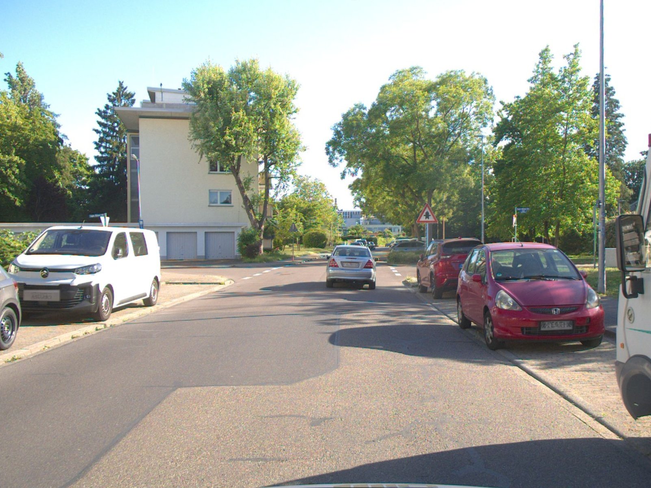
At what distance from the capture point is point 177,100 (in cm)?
6065

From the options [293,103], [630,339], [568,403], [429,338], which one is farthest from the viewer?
[293,103]

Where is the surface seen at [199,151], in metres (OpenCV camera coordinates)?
(-11.17, -7.79, 58.70)

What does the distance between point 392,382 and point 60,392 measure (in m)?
3.64

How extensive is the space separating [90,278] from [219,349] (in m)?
4.51

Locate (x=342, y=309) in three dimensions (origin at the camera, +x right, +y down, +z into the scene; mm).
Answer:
(404, 1465, 15372)

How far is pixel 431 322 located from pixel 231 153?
48.1 meters

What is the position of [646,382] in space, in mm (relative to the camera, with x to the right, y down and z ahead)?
(2478, 1021, 4987)

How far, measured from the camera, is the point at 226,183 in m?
59.1

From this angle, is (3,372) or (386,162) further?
(386,162)

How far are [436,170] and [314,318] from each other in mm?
35851

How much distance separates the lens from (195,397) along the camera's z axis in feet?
21.8

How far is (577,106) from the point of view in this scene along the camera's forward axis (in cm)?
4648

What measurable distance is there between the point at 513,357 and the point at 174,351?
15.9ft

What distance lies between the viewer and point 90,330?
12455 millimetres

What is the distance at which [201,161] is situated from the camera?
5871cm

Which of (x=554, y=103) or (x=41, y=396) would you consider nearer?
(x=41, y=396)

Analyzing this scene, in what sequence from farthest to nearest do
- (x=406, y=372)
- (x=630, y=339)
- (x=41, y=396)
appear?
(x=406, y=372), (x=41, y=396), (x=630, y=339)

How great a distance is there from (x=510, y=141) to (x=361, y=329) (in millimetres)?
56742

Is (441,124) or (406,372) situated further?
(441,124)

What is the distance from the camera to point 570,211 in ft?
157

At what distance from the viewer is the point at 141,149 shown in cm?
5774

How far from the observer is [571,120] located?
48.0 meters
